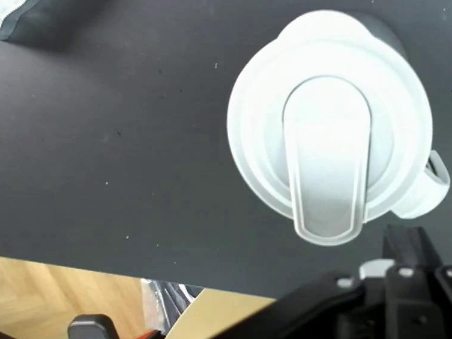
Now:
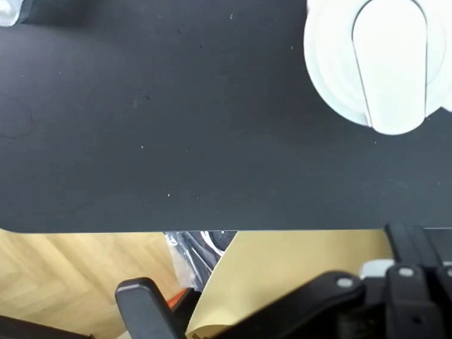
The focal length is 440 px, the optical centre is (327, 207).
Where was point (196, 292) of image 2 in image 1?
[161, 336]
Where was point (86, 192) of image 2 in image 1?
[43, 220]
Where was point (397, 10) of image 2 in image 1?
[337, 97]
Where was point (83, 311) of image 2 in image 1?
[56, 330]
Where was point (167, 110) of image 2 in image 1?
[137, 150]
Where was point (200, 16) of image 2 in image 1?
[184, 60]
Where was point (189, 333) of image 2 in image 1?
out of view
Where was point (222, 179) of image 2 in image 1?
[186, 230]
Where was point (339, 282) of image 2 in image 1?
on the gripper
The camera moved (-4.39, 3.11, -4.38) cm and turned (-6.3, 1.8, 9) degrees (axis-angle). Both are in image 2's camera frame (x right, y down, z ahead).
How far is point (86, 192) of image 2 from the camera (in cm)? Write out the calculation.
Match in image 1: (43, 220)
Lens distortion: small
Without the rotation = (43, 220) rotated by (6.3, -1.8, -9) degrees = (26, 218)
Parallax in x = 26 - 86 = -60 px
Pixels from centre = 26 - 327 = -301 px
Depth = (focal length × move right - pixels from centre × move ahead) / parallax = (440 × (-4.39) - (-301) × (-4.38)) / (-60) = (-1931.6 - 1318.38) / (-60) = -3249.98 / (-60) = 54.2 cm
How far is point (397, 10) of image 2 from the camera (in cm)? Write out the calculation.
Match in image 1: (337, 97)
Lens distortion: small
Without the rotation = (337, 97) rotated by (6.3, -1.8, -9) degrees = (302, 45)
Parallax in x = 302 - 397 = -95 px
Pixels from centre = 302 - 327 = -25 px
Depth = (focal length × move right - pixels from centre × move ahead) / parallax = (440 × (-4.39) - (-25) × (-4.38)) / (-95) = (-1931.6 - 109.5) / (-95) = -2041.1 / (-95) = 21.5 cm
